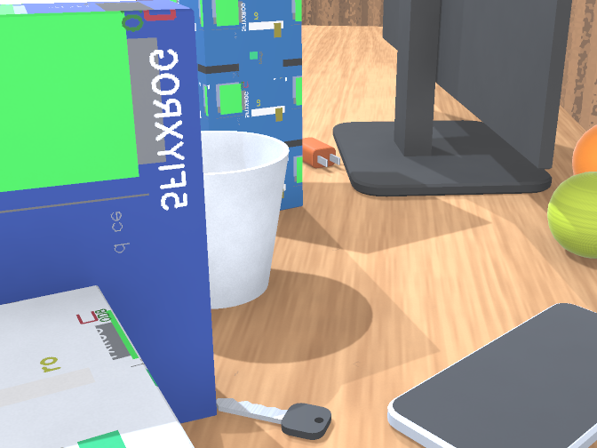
How far is the key near (290, 419) away from pixel (384, 74)? Use a full sentence. Answer: The Euclidean distance from the key near (290, 419) to pixel (384, 74) measures 872 mm.
The key near (290, 419) is less than 200 mm from camera, true? Answer yes or no. Answer: No
Checking: how far is the box near (90, 169) from pixel (218, 212)? Use a full sentence. Answer: The direct distance between the box near (90, 169) and pixel (218, 212) works out to 125 mm.
What is the distance between the camera and pixel (585, 349)? Tell me briefly. Answer: The camera depth at pixel (585, 349) is 362 mm.
Tell me how far into the scene pixel (384, 74) sits, measured from the camera. Tell me briefly. Answer: Looking through the camera, pixel (384, 74) is about 1125 mm away.
What depth does the camera see the phone near (521, 388) at? Use a full sentence. Answer: Relative to the camera, the phone near (521, 388) sits at a depth of 332 mm.
